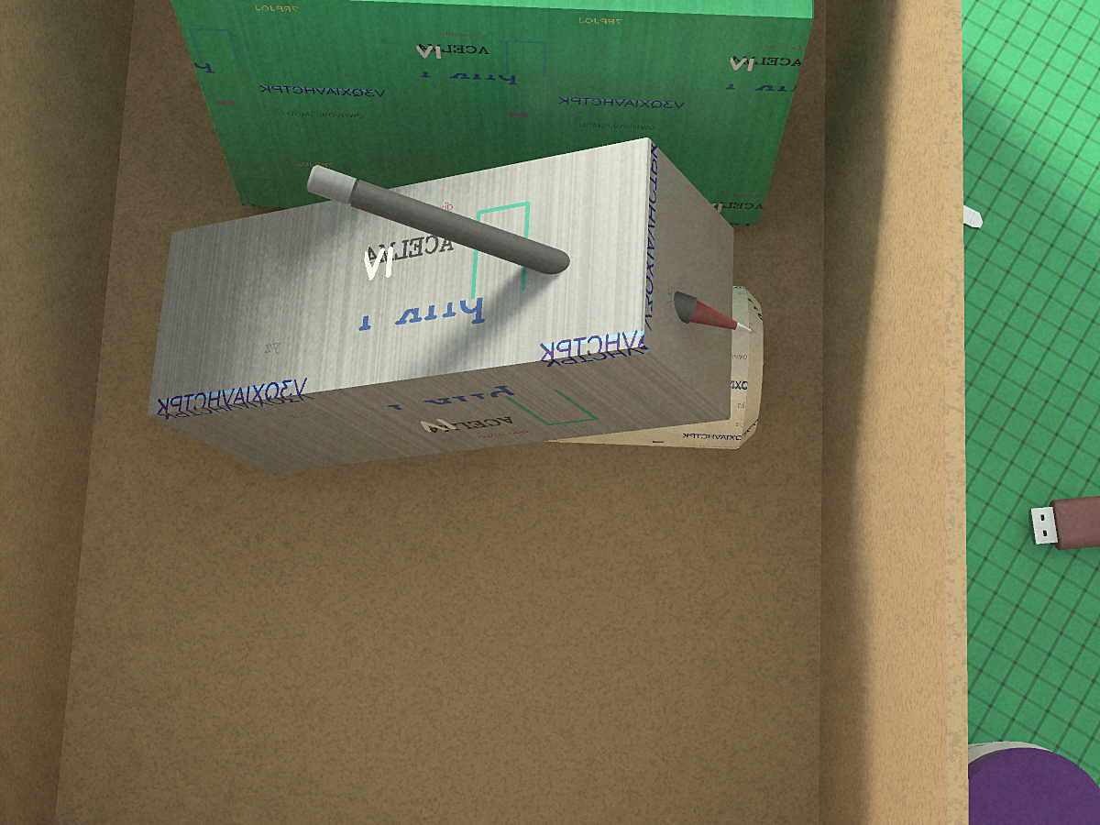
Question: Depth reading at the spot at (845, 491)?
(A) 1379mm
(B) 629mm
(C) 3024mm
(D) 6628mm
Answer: B

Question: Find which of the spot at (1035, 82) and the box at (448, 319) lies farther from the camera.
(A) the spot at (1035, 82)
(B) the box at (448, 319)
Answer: A

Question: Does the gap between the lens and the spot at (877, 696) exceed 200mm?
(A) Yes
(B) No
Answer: A

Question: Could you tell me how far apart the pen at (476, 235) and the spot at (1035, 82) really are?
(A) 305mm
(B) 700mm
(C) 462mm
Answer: A

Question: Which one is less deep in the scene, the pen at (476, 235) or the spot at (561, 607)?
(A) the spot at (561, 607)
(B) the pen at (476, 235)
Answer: B

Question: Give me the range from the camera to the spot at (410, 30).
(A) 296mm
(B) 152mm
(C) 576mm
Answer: C

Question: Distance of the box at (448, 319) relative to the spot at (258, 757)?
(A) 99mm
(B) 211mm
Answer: B

